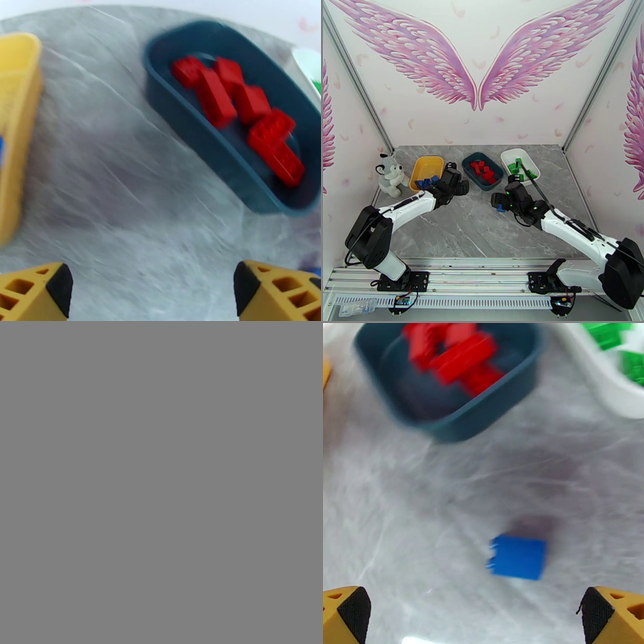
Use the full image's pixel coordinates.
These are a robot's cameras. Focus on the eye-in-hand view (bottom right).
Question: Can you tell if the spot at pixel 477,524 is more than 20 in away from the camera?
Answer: No

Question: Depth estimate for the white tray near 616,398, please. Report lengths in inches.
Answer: Roughly 7.6 in

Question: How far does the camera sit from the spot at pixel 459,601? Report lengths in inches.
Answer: Roughly 8.5 in

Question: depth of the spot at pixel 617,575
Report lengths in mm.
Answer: Roughly 188 mm

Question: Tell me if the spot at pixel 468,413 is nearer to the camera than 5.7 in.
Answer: No

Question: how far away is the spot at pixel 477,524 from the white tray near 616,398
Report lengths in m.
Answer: Roughly 0.172 m

